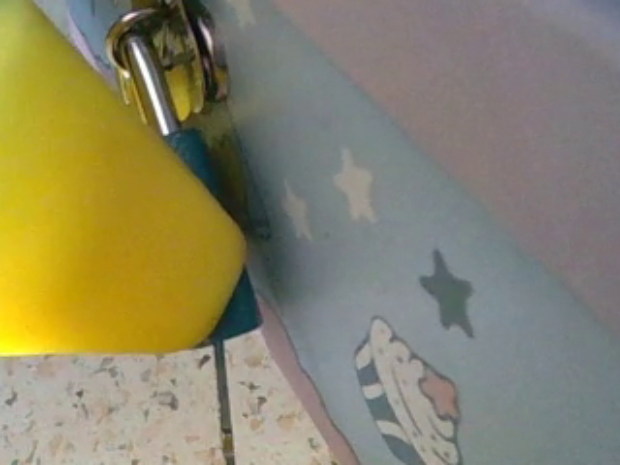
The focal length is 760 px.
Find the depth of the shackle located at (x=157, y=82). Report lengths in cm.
approximately 9.0 cm
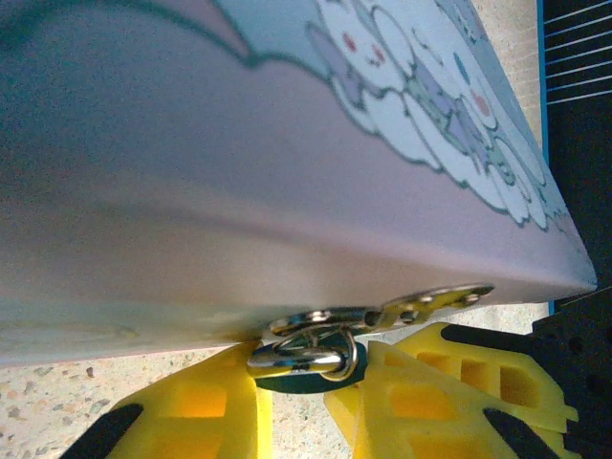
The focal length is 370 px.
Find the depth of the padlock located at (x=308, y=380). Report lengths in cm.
approximately 8.0 cm
